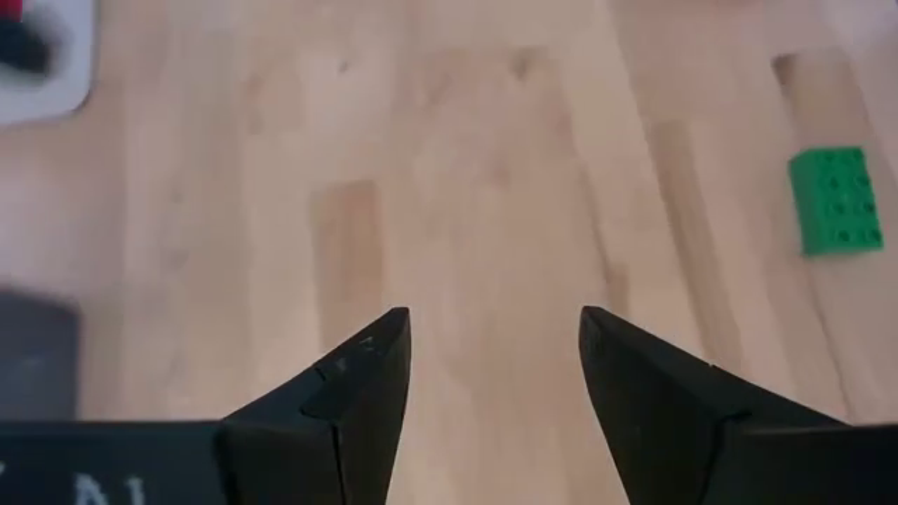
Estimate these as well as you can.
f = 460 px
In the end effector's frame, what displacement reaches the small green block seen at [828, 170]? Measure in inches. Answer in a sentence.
Head 8.3 in right, 0.5 in up and 6.8 in forward.
